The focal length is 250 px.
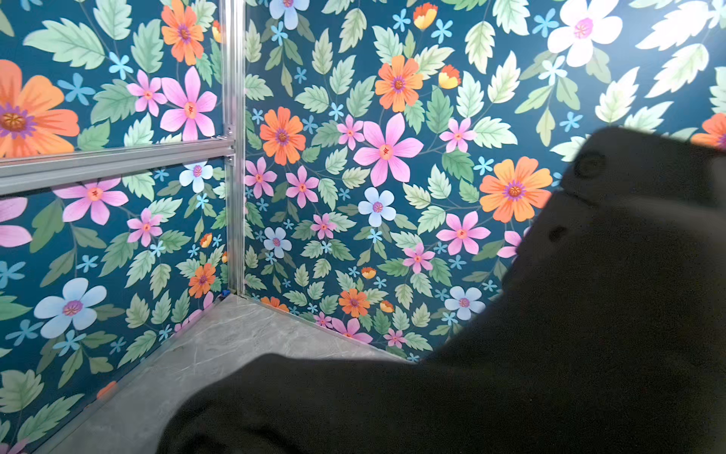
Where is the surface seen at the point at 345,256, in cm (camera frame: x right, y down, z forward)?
(-1.0, 6.5, 65.9)

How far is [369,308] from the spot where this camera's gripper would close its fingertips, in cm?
62.0

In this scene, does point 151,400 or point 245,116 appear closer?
point 151,400

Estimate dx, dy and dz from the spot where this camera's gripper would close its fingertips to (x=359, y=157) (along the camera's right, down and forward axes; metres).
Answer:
(0.023, -0.198, 0.463)

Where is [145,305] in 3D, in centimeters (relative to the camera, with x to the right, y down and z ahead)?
(-41.9, 14.6, 52.4)

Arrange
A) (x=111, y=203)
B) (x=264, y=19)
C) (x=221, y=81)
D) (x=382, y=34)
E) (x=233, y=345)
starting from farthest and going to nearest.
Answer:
(x=233, y=345), (x=221, y=81), (x=264, y=19), (x=382, y=34), (x=111, y=203)

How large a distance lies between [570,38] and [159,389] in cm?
91.2

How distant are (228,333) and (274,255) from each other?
0.704ft

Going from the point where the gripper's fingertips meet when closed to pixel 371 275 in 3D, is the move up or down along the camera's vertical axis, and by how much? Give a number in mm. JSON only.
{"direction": "down", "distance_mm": 59}

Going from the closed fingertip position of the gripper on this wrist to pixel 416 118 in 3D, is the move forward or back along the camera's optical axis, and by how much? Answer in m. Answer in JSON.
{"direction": "forward", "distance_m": 0.401}

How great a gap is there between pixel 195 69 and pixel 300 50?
8.09 inches

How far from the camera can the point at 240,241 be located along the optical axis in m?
0.73

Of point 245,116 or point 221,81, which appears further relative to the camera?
point 245,116

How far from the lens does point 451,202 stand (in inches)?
21.02

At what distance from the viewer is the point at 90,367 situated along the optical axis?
45.0cm

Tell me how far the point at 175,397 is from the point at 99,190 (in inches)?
14.63

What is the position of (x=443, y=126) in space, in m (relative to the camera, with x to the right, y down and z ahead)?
(0.183, -0.186, 0.486)

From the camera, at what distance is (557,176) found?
18.10 inches

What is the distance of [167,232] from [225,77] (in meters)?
0.34

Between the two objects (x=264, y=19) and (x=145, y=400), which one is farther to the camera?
(x=264, y=19)

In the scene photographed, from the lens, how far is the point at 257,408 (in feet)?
0.20

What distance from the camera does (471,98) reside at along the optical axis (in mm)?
457

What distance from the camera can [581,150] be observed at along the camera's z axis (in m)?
0.08

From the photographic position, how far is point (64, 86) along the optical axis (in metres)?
0.32

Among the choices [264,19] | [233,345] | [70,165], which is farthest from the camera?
[233,345]

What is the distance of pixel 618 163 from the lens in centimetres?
7.2

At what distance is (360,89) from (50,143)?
473mm
